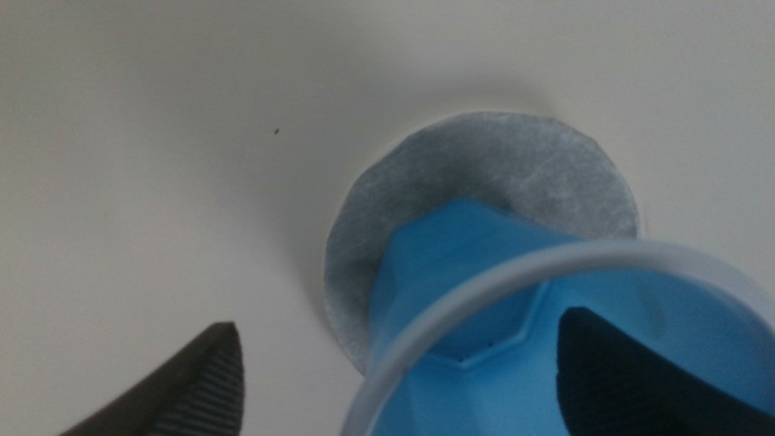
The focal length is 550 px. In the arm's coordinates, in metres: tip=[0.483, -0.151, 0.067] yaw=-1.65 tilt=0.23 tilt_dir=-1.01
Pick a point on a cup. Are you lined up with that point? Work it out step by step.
Cup: at (509, 302)
Going straight down, the gripper lands at: (380, 306)
Offset right in the image ≈ 0.035 m
Offset up in the image ≈ 0.000 m
Image right, in the arm's axes = (cos(yaw), sin(yaw)) = (cos(-1.65), sin(-1.65)) = (-0.079, -0.997)
Image up, in the arm's axes = (-sin(yaw), cos(yaw)) = (0.997, -0.079)
Move = offset right × image right + offset up × image up = 0.035 × (-0.079, -0.997) + 0.000 × (0.997, -0.079) = (-0.003, -0.035) m
Target = tip + move = (0.483, -0.151) + (-0.003, -0.035) = (0.480, -0.186) m
Distance to move = √((-0.003)² + (-0.035)²) = 0.035 m
Lined up (within 0.02 m)? 0.035 ≥ 0.02, so no
